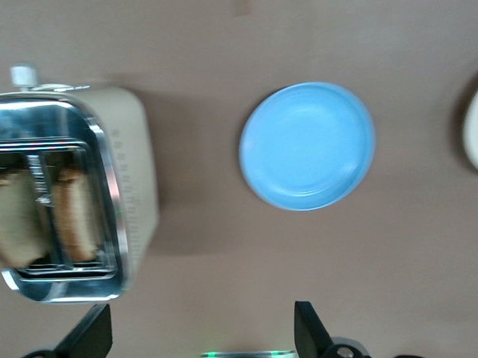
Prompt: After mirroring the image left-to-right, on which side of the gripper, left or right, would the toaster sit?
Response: right

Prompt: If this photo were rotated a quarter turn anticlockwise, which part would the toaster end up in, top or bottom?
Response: bottom

